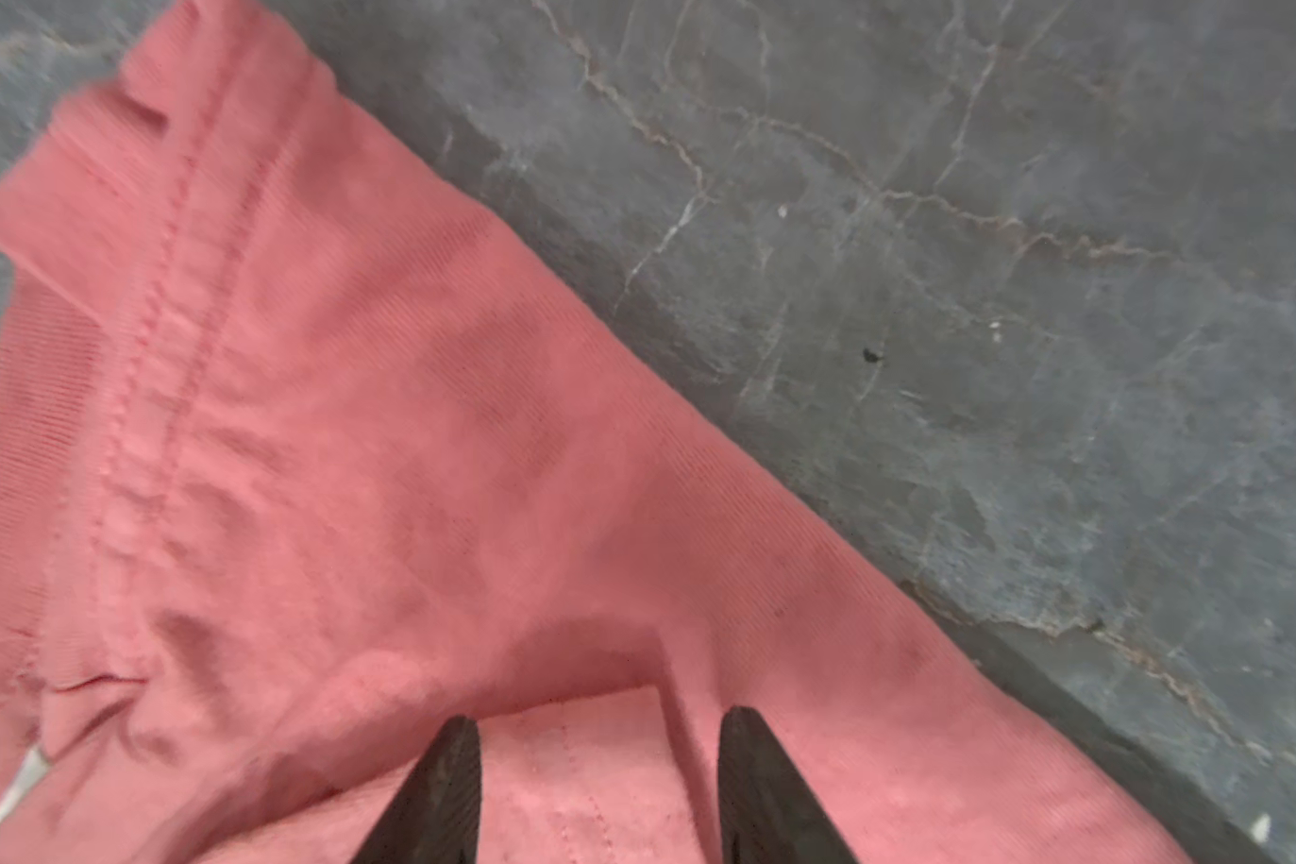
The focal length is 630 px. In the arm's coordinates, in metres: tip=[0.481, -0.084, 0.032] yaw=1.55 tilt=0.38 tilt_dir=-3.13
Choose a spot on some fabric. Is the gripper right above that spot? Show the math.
Fabric: at (345, 506)
Spot straight below the gripper: (594, 737)
Error right in the image ≈ -0.038 m
Error up in the image ≈ 0.035 m
Image right, in the arm's axes = (cos(yaw), sin(yaw)) = (cos(1.55), sin(1.55)) = (0.021, 1.000)
Image up, in the arm's axes = (-sin(yaw), cos(yaw)) = (-1.000, 0.021)
Move = error right × image right + error up × image up = -0.038 × (0.021, 1.000) + 0.035 × (-1.000, 0.021) = (-0.036, -0.037) m
Goal = tip + move = (0.481, -0.084) + (-0.036, -0.037) = (0.445, -0.121) m
Length of the move = √((-0.036)² + (-0.037)²) = 0.052 m
Lined up (within 0.02 m)? 0.052 ≥ 0.02, so no
